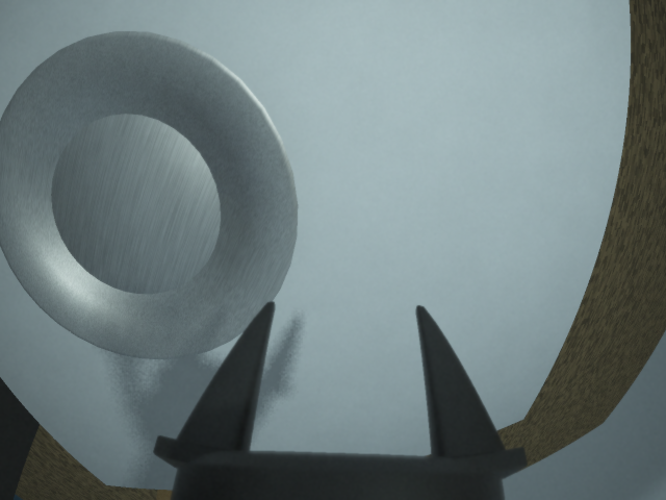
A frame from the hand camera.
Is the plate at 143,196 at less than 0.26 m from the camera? Yes
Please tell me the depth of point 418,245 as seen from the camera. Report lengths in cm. Approximately 24.1 cm
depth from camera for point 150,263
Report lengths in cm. Approximately 20.5 cm
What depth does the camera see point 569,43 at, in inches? Approximately 7.1 in
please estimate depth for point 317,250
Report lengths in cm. Approximately 22.8 cm
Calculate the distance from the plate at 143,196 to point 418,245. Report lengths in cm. Approximately 19.3 cm
